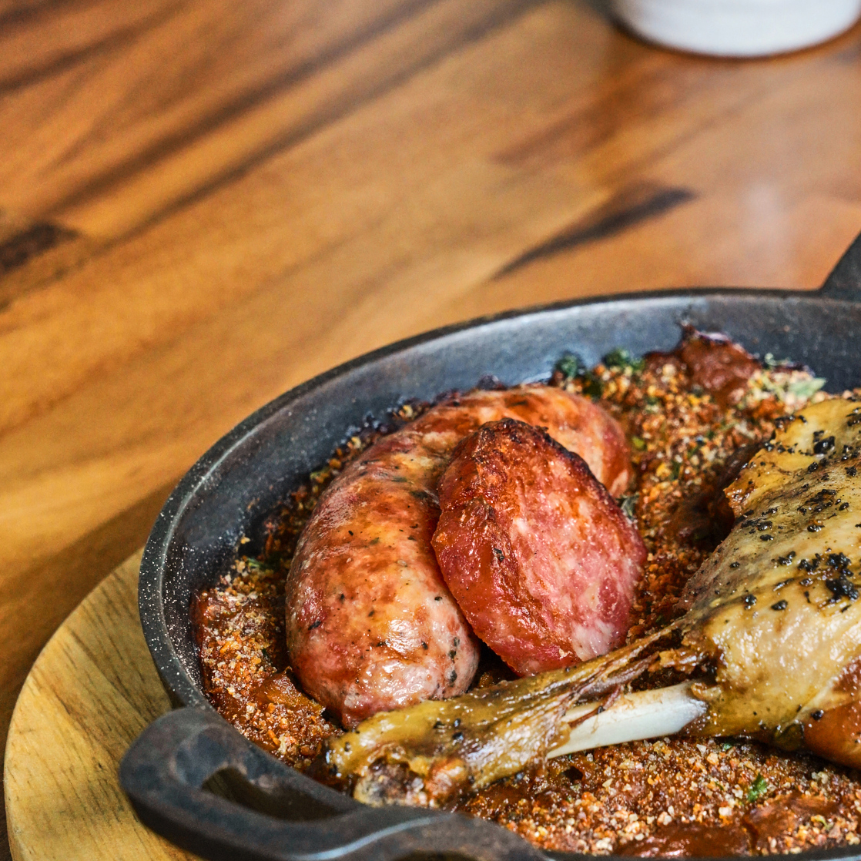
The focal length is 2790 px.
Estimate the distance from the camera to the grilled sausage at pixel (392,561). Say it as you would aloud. fifty-five centimetres
